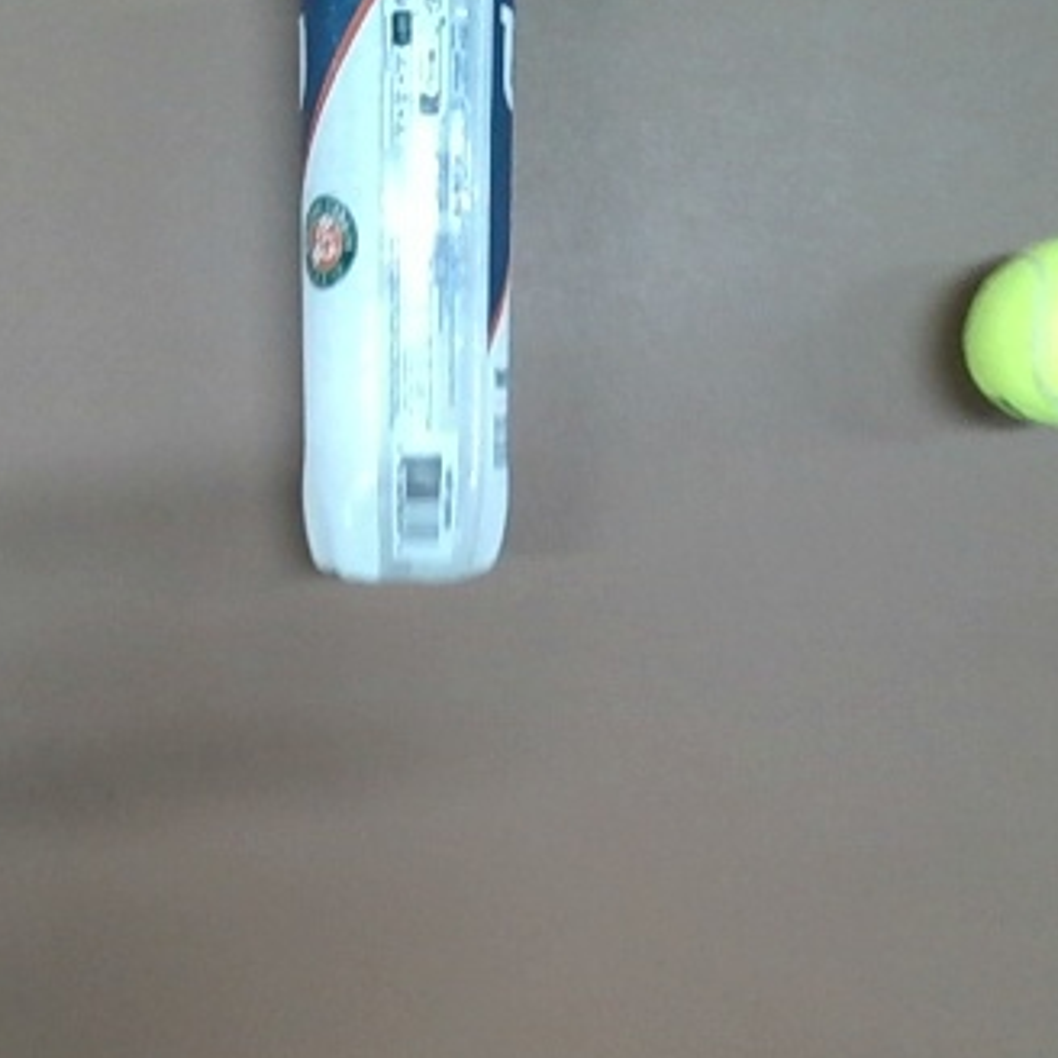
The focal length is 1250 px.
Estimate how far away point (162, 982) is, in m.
0.555
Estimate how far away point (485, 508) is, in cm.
44.4
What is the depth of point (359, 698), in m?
0.521
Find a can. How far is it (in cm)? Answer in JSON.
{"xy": [408, 17], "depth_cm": 38.9}
